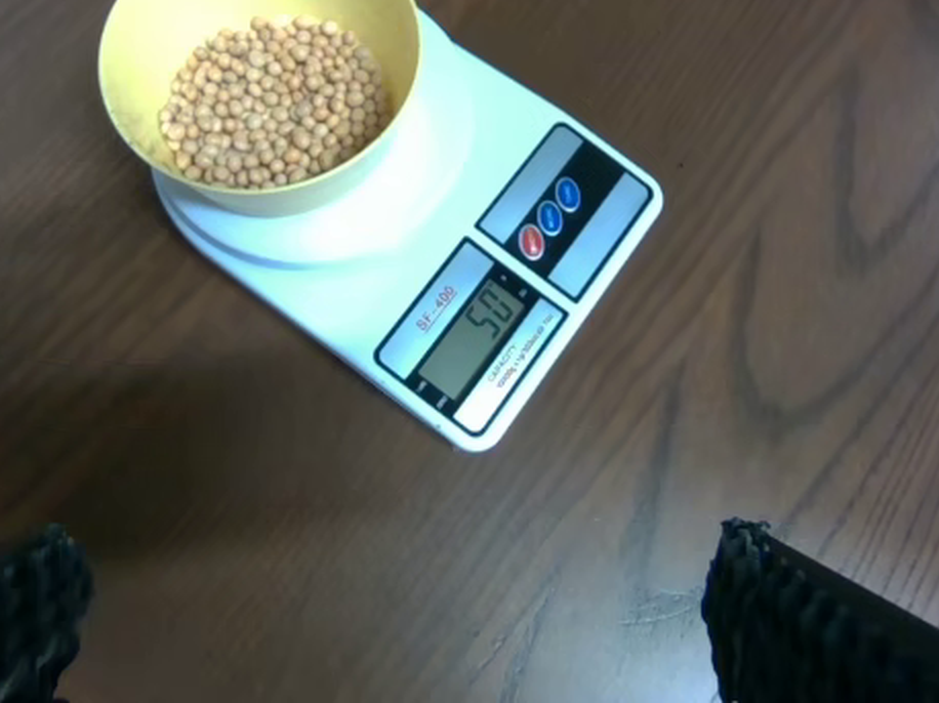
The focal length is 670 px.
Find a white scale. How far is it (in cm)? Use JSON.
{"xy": [445, 273], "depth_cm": 28.2}
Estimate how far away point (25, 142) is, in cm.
32.3
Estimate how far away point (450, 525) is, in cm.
27.1
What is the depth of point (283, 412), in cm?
28.4
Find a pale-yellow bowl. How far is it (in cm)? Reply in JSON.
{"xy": [181, 3], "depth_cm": 27.0}
